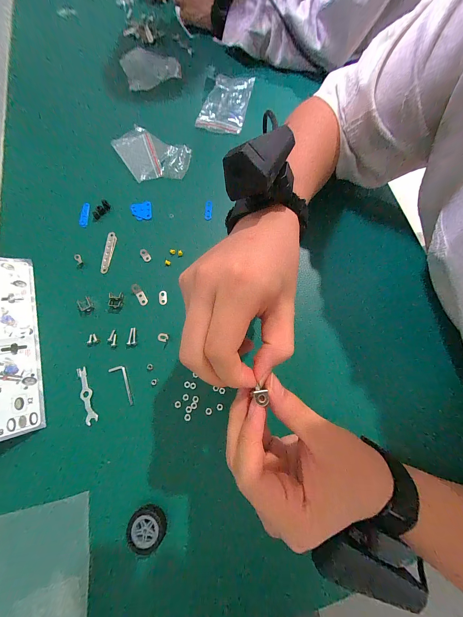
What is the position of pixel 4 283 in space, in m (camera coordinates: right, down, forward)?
(-0.298, -0.033, 0.303)

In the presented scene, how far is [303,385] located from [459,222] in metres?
0.259

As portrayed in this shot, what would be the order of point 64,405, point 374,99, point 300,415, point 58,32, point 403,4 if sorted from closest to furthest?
1. point 300,415
2. point 374,99
3. point 64,405
4. point 403,4
5. point 58,32

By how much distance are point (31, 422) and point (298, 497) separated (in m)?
0.300

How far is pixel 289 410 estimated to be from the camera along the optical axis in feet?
0.514

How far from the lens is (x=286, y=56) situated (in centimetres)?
43.7

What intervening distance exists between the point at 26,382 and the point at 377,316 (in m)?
0.467

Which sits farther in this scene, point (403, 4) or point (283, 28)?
point (403, 4)

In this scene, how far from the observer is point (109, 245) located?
334mm

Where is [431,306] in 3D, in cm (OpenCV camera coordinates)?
(27.3, -0.3, 31.5)

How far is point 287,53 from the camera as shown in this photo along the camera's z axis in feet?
1.390

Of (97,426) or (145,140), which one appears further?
(145,140)

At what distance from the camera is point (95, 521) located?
241mm

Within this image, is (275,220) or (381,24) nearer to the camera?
(275,220)

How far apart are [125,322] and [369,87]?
0.377m

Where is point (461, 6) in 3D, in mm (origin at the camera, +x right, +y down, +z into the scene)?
(176, -232, 177)

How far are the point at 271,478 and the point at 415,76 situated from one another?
351 mm

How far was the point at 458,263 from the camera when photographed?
9.01 inches

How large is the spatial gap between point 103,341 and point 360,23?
641 mm

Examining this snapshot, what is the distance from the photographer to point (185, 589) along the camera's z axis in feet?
0.730

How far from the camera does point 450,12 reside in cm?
18.3

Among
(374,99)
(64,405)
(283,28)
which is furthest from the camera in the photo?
(283,28)

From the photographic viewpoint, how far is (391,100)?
8.89 inches
